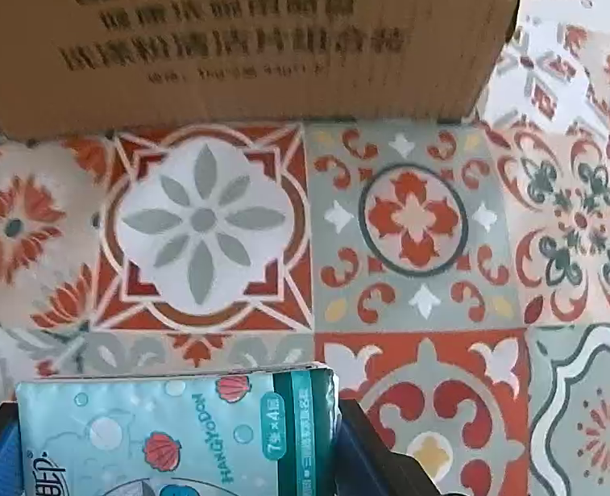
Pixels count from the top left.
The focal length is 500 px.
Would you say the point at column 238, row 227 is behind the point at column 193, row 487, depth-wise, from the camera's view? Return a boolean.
True
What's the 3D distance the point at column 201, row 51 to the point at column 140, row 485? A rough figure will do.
I get 16 centimetres.
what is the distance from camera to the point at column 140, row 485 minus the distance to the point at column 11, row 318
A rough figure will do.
-10 centimetres, approximately.
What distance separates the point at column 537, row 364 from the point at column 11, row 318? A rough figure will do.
~23 centimetres
